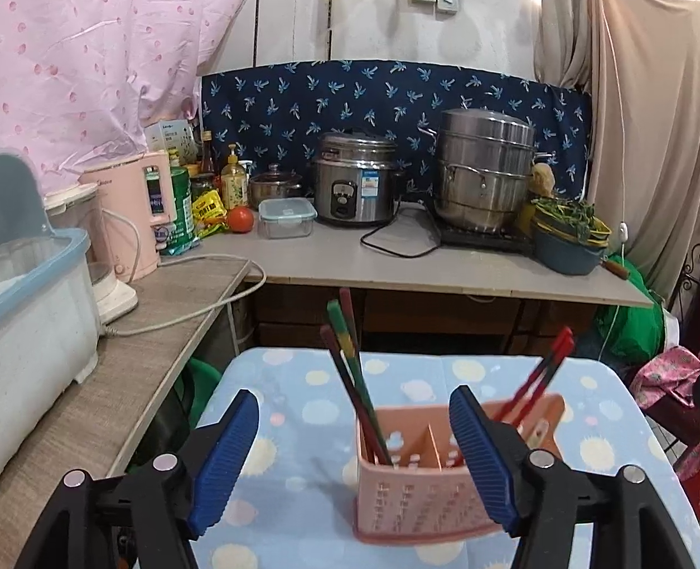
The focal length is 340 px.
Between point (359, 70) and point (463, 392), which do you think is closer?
point (463, 392)

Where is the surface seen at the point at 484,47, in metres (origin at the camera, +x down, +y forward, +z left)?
(-0.918, 1.014, -0.513)

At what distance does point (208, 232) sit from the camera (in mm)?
892

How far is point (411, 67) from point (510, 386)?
1027mm

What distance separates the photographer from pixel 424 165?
1162mm

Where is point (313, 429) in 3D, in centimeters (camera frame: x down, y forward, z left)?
(18.2, 40.3, 4.7)

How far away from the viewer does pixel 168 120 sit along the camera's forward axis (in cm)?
96.2

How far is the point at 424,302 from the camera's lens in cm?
81.7

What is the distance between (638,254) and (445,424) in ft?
4.653

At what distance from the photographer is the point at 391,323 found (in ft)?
2.823

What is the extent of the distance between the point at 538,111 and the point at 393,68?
0.546 metres

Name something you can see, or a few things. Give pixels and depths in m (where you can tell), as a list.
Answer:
- blue polka-dot table [294,553]: 0.254 m
- rice cooker [356,179]: 0.899 m
- wooden counter [127,363]: 0.393 m
- pink perforated utensil holder [423,480]: 0.209 m
- steel steamer pot [484,173]: 0.785 m
- pink kettle [133,212]

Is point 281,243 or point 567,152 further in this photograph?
point 567,152

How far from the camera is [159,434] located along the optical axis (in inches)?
20.91

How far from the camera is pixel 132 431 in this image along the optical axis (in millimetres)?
296

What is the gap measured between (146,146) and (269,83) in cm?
47.3

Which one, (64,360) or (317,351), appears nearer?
(64,360)

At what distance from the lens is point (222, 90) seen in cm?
104.8
